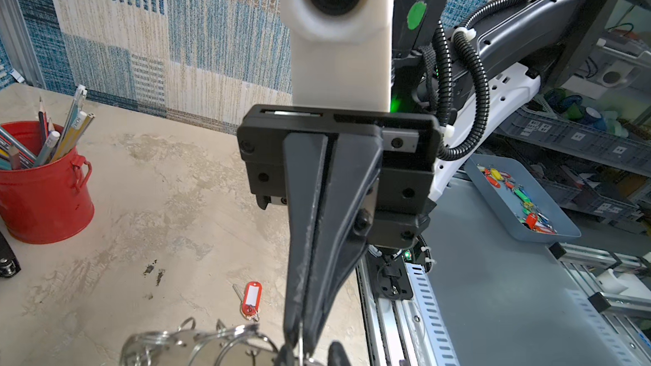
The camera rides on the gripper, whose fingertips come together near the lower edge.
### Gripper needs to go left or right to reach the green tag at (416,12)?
right

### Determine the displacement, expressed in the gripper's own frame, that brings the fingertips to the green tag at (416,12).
6.8 cm to the right / 10.4 cm up / 13.7 cm forward

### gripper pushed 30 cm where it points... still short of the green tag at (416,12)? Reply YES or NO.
NO

